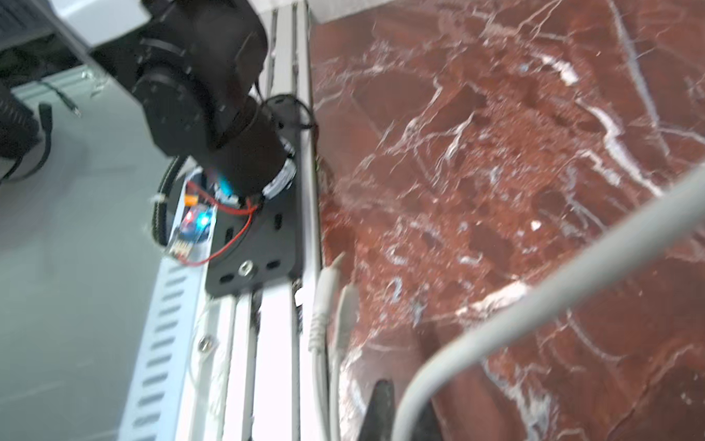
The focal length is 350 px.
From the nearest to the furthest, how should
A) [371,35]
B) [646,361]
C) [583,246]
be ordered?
[646,361] < [583,246] < [371,35]

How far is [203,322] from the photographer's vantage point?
0.264m

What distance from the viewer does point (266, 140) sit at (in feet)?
0.916

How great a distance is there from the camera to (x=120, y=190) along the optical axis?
1.241ft

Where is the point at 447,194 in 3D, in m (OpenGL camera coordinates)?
(0.073, 0.019, -0.258)

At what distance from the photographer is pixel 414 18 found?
40.0cm

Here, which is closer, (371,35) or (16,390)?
(16,390)

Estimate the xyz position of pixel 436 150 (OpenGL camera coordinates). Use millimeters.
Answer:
(72, 55, -284)

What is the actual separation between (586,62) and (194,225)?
14.39 inches

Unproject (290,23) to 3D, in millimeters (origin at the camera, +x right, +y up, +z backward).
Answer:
(-81, 254, -479)

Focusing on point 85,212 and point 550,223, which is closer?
point 550,223

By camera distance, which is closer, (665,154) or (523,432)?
(523,432)

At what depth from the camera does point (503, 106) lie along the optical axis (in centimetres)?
28.7

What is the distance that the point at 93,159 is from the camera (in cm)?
42.4

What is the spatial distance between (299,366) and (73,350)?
17.7 centimetres

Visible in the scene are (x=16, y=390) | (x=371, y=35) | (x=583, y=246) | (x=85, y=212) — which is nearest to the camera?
(x=583, y=246)

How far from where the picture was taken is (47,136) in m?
0.436

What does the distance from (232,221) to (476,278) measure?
19.4 centimetres

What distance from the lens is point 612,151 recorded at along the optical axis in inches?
9.12

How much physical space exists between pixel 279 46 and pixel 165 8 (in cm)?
28.9

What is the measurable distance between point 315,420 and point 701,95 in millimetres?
347

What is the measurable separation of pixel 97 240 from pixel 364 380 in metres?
0.279

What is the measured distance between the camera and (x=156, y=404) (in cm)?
24.4
